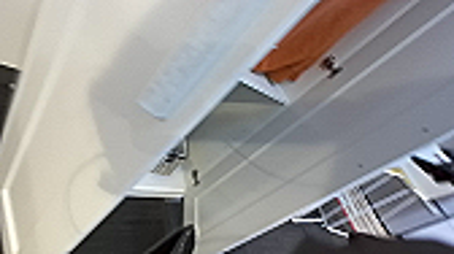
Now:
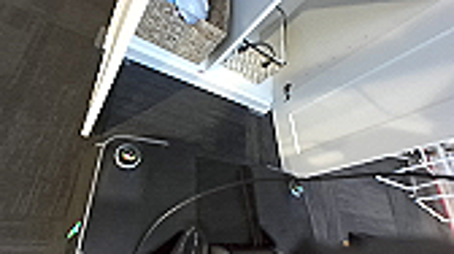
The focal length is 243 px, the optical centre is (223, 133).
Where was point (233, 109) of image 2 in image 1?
[148, 205]
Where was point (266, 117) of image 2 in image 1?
[182, 200]
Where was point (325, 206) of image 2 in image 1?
out of view
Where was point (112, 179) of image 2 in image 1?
out of view
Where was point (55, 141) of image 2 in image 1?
out of view
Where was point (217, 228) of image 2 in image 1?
out of view
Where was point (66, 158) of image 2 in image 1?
out of view
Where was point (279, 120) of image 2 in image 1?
[193, 206]
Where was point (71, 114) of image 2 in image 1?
out of view
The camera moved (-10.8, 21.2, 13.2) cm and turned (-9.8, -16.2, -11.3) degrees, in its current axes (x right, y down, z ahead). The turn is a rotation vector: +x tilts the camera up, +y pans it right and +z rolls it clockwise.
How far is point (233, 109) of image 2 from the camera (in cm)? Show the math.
Same point in image 1: (148, 205)
Lens distortion: small
Without the rotation = (148, 205) rotated by (9.8, 16.2, 11.3) degrees = (212, 151)
Parallax in y = 151 - 109 = 42 px
Pixels from centre = 151 - 133 = 18 px
Depth = (focal length * move down - pixels from centre * move ahead) / parallax = (243 * 21.2 - 18 * 13.2) / 42 = (5151.6 - 237.6) / 42 = 4914 / 42 = 117.0 cm
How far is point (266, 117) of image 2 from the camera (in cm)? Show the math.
Same point in image 1: (182, 200)
Lens distortion: small
Without the rotation = (182, 200) rotated by (9.8, 16.2, 11.3) degrees = (243, 154)
Parallax in y = 154 - 117 = 37 px
Pixels from centre = 154 - 133 = 21 px
Depth = (focal length * move down - pixels from centre * move ahead) / parallax = (243 * 21.2 - 21 * 13.2) / 37 = (5151.6 - 277.2) / 37 = 4874.4 / 37 = 131.7 cm
